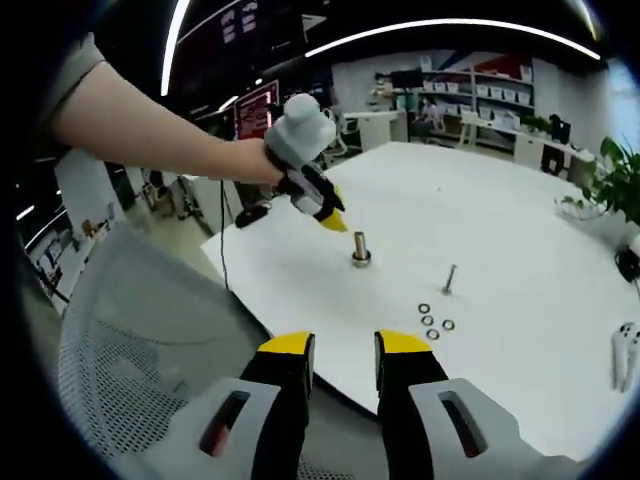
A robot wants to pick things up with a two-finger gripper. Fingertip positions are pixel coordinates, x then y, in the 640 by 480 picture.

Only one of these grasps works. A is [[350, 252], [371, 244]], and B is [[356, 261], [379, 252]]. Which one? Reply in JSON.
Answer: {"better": "A", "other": "misses"}

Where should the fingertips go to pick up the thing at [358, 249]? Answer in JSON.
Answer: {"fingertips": [[347, 255], [373, 241]]}

